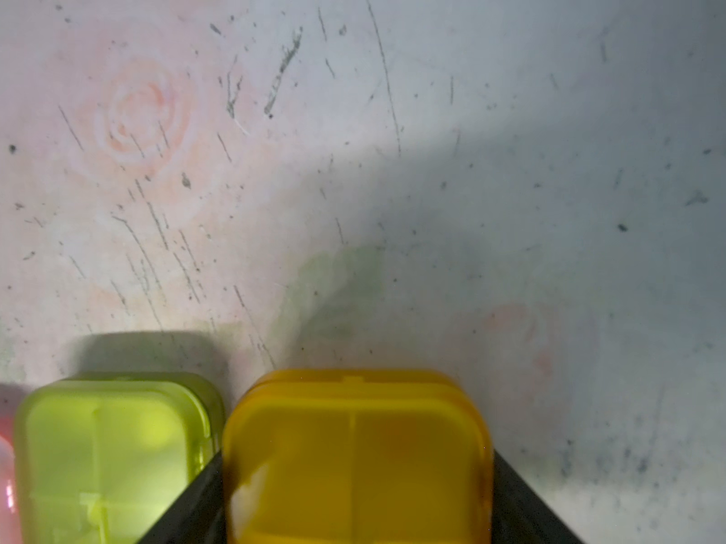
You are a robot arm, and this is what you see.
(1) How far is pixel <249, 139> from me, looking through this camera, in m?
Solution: 0.107 meters
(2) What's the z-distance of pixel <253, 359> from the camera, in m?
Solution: 0.111 meters
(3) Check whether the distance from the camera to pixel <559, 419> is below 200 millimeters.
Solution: Yes
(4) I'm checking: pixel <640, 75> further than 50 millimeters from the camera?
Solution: Yes
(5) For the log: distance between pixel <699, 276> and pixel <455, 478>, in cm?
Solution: 9.4 centimeters
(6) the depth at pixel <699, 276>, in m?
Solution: 0.098 meters
